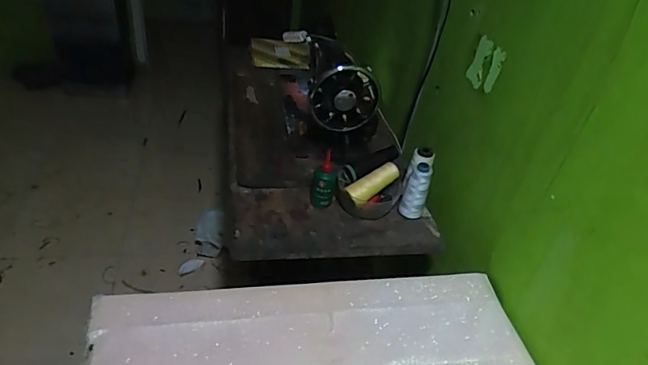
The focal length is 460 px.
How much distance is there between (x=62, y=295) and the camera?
1.480 metres

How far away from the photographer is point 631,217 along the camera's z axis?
0.508m

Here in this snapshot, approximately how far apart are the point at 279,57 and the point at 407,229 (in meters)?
0.741

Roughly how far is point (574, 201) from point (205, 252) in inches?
51.71

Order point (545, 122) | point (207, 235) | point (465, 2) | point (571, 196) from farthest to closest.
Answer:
point (207, 235)
point (465, 2)
point (545, 122)
point (571, 196)

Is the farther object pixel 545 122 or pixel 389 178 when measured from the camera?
pixel 389 178

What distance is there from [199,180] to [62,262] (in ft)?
2.123

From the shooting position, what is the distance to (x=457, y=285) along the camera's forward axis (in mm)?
750

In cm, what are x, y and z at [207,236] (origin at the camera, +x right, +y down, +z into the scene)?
(-41.3, 19.3, 164.5)

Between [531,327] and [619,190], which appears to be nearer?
[619,190]

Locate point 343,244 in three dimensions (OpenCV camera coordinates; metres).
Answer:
(0.035, 0.110, 0.819)

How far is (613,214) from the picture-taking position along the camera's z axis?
1.732 ft

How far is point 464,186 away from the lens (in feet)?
2.891

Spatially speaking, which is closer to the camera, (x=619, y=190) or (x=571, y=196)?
(x=619, y=190)

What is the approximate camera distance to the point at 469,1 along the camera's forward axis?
832 millimetres

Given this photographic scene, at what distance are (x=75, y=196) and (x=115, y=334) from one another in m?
1.420

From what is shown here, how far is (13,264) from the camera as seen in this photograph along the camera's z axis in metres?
1.535

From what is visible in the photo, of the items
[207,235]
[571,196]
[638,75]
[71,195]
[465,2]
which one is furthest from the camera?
[71,195]

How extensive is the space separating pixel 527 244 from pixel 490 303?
124 millimetres

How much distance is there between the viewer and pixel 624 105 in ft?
1.684

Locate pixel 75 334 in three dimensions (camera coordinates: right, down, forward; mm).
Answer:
(-743, 454, 1386)

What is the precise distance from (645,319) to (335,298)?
388mm

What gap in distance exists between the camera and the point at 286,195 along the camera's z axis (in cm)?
90.8
